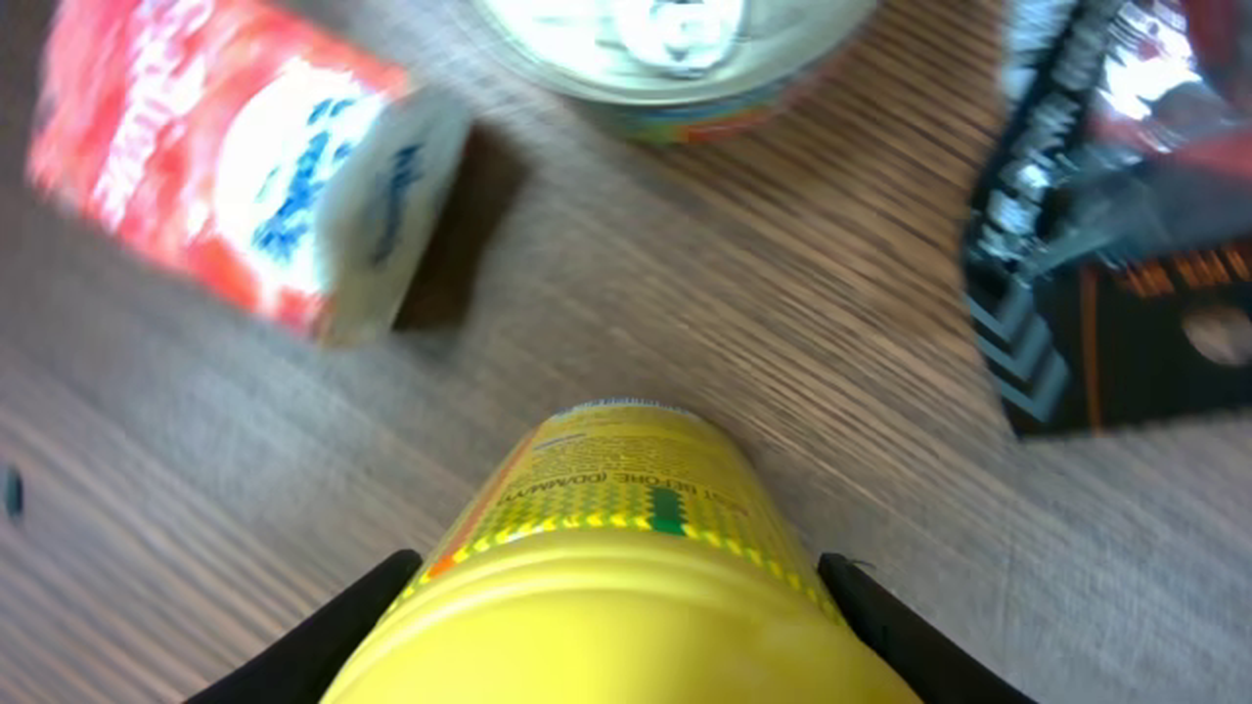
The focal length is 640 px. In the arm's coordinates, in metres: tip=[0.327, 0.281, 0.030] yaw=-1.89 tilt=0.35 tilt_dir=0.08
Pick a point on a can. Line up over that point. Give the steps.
Can: at (615, 587)
Where the gripper would land: (647, 492)
Offset right in the image: about 0.004 m
Offset up in the image: about 0.018 m (measured parallel to the ground, though from here the point appears below the landing spot)
Image right, in the arm's axes = (cos(yaw), sin(yaw)) = (cos(-1.89), sin(-1.89)) = (-0.314, -0.949)
Image up, in the arm's axes = (-sin(yaw), cos(yaw)) = (0.949, -0.314)
Move = offset right * image right + offset up * image up = 0.004 * (-0.314, -0.949) + 0.018 * (0.949, -0.314) = (0.016, -0.009) m
New position = tip + move = (0.327, 0.281) + (0.016, -0.009) = (0.343, 0.272) m
Length of the move = sqrt(0.016^2 + (-0.009)^2) = 0.018 m
Lined up before the move (within 0.02 m)? 0.018 < 0.02, so yes
